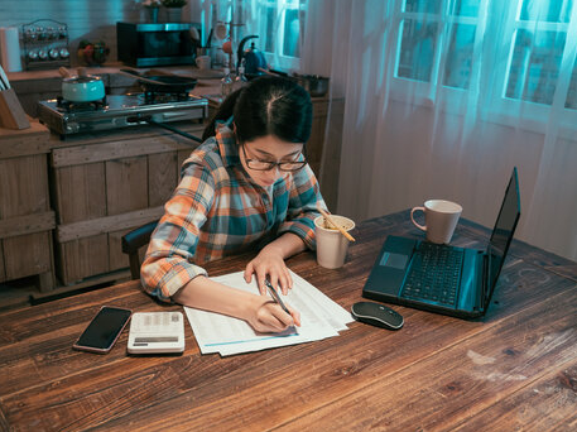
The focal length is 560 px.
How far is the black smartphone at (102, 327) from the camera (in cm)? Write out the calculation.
Edges: (122, 308), (88, 352)
True size across the view ≈ 11.6 cm
Apparent size = √((122 − 88)² + (352 − 308)²) = 56 px
Depth = focal length × true size / apparent size = 560 × 11.6 / 56 = 116.0 cm
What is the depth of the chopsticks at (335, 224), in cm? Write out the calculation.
Edges: (318, 209), (353, 241)
True size across the view ≈ 12.6 cm
Apparent size = √((353 − 318)² + (241 − 209)²) = 47 px
Depth = focal length × true size / apparent size = 560 × 12.6 / 47 = 150.1 cm
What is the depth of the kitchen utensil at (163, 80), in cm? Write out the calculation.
Edges: (121, 72), (197, 82)
True size across the view ≈ 38.5 cm
Apparent size = √((197 − 121)² + (82 − 72)²) = 77 px
Depth = focal length × true size / apparent size = 560 × 38.5 / 77 = 280.0 cm
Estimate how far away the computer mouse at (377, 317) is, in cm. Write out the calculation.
Edges: (350, 308), (403, 321)
True size across the view ≈ 12.1 cm
Apparent size = √((403 − 350)² + (321 − 308)²) = 55 px
Depth = focal length × true size / apparent size = 560 × 12.1 / 55 = 123.2 cm
